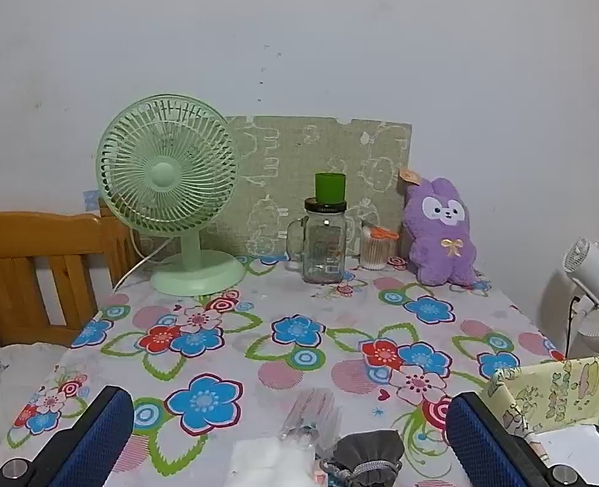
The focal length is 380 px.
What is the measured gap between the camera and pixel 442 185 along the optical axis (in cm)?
71.8

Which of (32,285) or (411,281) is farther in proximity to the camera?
(32,285)

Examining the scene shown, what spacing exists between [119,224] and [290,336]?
1.422 ft

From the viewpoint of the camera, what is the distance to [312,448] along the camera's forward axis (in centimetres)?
27.6

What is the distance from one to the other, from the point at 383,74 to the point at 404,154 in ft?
0.549

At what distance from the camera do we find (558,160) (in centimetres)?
73.6

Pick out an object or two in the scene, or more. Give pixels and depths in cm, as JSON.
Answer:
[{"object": "purple plush bunny", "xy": [444, 233], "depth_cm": 65.2}, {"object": "green lid", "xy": [330, 188], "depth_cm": 61.1}, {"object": "grey drawstring pouch", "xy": [366, 459], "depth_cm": 25.8}, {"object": "green desk fan", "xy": [174, 191], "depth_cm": 50.1}, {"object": "folded white cloth", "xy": [268, 478], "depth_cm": 23.7}, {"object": "wooden headboard", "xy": [3, 270], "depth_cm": 71.3}]

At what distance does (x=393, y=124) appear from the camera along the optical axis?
70.9 cm

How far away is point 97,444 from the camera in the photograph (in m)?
0.076

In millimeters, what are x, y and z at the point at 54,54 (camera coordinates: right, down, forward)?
(-514, -424, 604)

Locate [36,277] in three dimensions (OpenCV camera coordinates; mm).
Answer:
(-641, 68, 751)

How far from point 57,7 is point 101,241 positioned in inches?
21.67

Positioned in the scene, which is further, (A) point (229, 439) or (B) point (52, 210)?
(B) point (52, 210)

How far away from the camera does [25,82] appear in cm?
61.4

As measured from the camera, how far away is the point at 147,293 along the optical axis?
601mm

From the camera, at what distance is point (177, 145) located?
0.484m

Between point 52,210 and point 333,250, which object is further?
point 52,210

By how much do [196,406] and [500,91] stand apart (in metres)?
0.813
